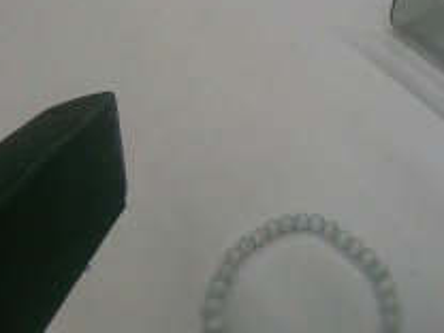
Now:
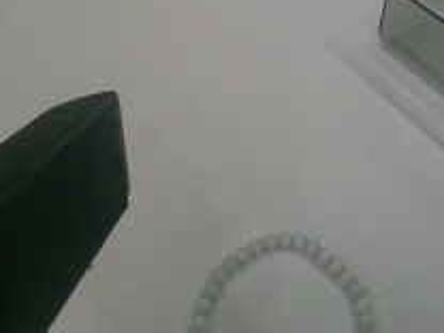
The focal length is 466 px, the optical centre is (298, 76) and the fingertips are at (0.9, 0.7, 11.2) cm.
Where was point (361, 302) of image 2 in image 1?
[384, 283]
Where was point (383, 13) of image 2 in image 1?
out of view
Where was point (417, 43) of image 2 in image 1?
[429, 30]
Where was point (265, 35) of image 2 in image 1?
[273, 22]
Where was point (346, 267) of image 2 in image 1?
[367, 248]
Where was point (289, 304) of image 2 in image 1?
[308, 286]
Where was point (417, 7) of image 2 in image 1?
out of view
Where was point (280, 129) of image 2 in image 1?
[292, 112]
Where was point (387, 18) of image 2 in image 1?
[399, 3]
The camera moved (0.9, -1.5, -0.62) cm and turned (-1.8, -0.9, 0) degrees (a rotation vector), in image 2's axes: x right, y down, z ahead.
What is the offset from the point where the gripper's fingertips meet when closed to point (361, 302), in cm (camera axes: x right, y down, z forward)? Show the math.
In image 1: (384, 283)
Lens distortion: small
Corrected for the turn = (384, 283) rotated by (1.8, 0.9, 0) degrees = (390, 266)
Shift in y = 266 - 302 = -36 px
Pixels from centre = 266 - 76 = 190 px
Depth = (focal length * move down - pixels from centre * move ahead) / shift = (466 * (-1.5) - 190 * (-0.62)) / (-36) = (-699 - (-117.8)) / (-36) = -581.2 / (-36) = 16.1 cm
Right of the camera = (x - centre x) * depth / focal length = (361 - 298) * 16.1 / 466 = 2.2 cm
Down from the camera = (y - centre y) * depth / focal length = (302 - 76) * 16.1 / 466 = 7.8 cm
Offset = (right, down, depth) - fingertips = (2.2, 7.8, 16.1) - (0.9, 0.7, 11.2) = (1.3, 7.1, 4.9) cm
Between the fingers? no
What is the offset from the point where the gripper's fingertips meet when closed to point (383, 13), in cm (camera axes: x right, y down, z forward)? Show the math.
In image 1: out of view, so can't triangulate
Depth ≈ 24.6 cm
Right of the camera = (x - centre x) * depth / focal length = (383 - 298) * 24.6 / 466 = 4.5 cm
Down from the camera = (y - centre y) * depth / focal length = (13 - 76) * 24.6 / 466 = -3.3 cm
Offset = (right, down, depth) - fingertips = (4.5, -3.3, 24.6) - (0.9, 0.7, 11.2) = (3.6, -4.0, 13.4) cm
Between the fingers? no
